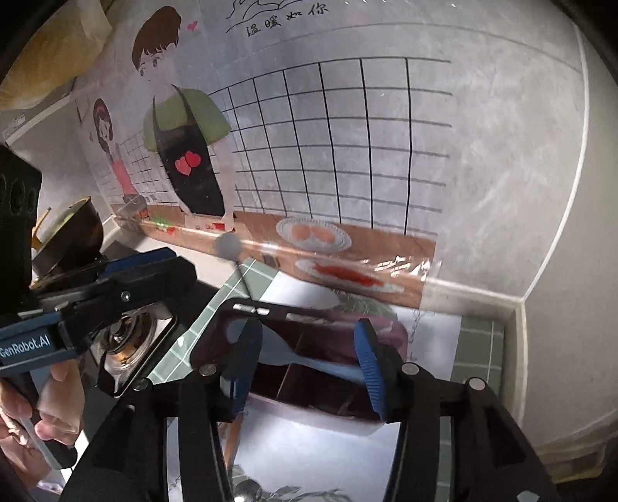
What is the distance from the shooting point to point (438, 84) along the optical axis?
134 millimetres

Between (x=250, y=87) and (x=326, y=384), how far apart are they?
30.5 cm

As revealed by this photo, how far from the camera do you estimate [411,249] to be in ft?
0.870

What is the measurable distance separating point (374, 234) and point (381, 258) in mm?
36

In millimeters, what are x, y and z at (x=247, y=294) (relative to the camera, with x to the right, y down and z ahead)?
(-98, 51, 372)

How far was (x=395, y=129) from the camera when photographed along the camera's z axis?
7.23 inches

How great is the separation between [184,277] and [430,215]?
232 mm

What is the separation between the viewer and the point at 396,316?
0.307 metres

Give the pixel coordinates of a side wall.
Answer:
(559, 270)

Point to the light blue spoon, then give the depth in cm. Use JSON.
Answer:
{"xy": [309, 358], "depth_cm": 18.9}

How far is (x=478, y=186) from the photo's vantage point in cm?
17.5

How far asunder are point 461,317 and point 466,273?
0.213ft

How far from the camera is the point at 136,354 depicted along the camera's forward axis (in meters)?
0.315

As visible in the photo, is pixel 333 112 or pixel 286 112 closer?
pixel 333 112

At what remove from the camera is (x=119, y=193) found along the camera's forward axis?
23.70 inches

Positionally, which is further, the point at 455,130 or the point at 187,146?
the point at 187,146

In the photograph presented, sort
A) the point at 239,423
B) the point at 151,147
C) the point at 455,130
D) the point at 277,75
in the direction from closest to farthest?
the point at 455,130 → the point at 277,75 → the point at 239,423 → the point at 151,147

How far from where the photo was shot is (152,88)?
0.830 ft

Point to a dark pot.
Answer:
(73, 228)

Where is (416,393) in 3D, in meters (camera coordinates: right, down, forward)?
(0.036, 0.043, 0.064)
